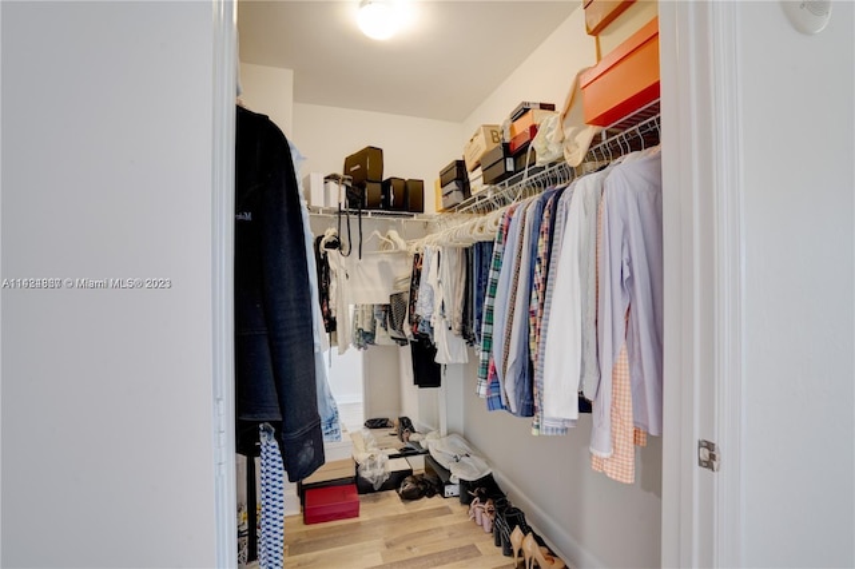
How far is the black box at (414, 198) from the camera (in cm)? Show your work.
Opposite edges: (414, 178), (414, 213)
Real size ≈ 23.3 cm
Size in pixels = 213 - 178 = 35 px
Focal length ≈ 390 px
Distance from the camera = focal length × real size / size in pixels = 390 × 23.3 / 35 = 259.6 cm
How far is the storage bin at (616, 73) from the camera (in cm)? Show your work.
Opposite edges: (656, 18), (586, 123)
Real size ≈ 35.6 cm
Size in pixels = √((656 - 586)² + (123 - 18)²) = 126 px
Distance from the camera = focal length × real size / size in pixels = 390 × 35.6 / 126 = 110.2 cm
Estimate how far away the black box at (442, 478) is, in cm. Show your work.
Opposite edges: (424, 457), (459, 496)
Real size ≈ 32.4 cm
Size in pixels = √((459 - 424)² + (496 - 457)²) = 52 px
Distance from the camera = focal length × real size / size in pixels = 390 × 32.4 / 52 = 243.0 cm
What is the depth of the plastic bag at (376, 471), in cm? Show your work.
Opposite edges: (376, 452), (376, 490)
Real size ≈ 24.4 cm
Size in pixels = 490 - 452 = 38 px
Distance from the camera = focal length × real size / size in pixels = 390 × 24.4 / 38 = 250.4 cm
